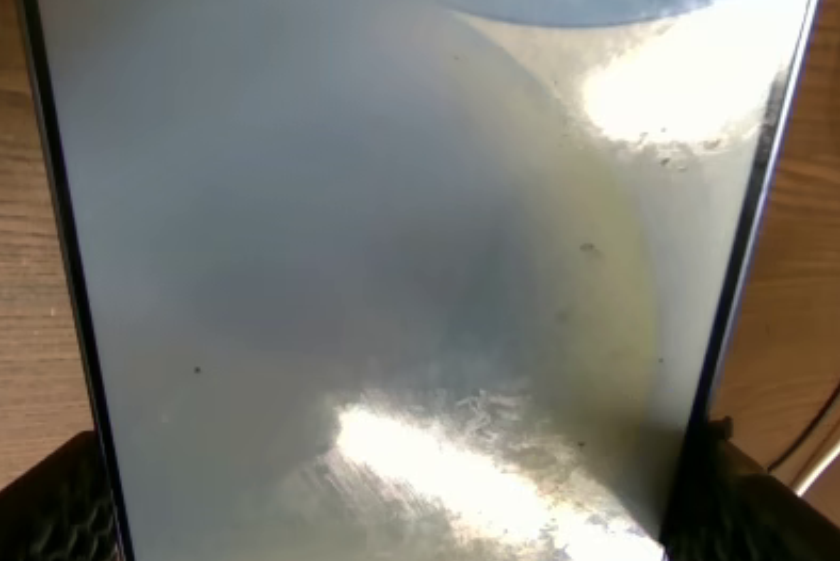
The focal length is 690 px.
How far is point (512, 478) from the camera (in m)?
0.089
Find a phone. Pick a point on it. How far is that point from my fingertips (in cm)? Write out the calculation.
Where the fingertips would meet: pixel (360, 472), depth: about 9.5 cm
Phone: pixel (416, 58), depth: about 6.9 cm
Ahead = object depth - fingertip depth = 6.9 - 9.5 = -2.6 cm
Right of the fingertips: about 0.6 cm
Down from the fingertips: about -5.0 cm
Total distance = sqrt(ahead^2 + right^2 + down^2) = sqrt((-2.6)^2 + 0.6^2 + (-5.0)^2) = 5.7 cm
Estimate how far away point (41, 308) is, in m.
0.239
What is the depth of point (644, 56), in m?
0.068
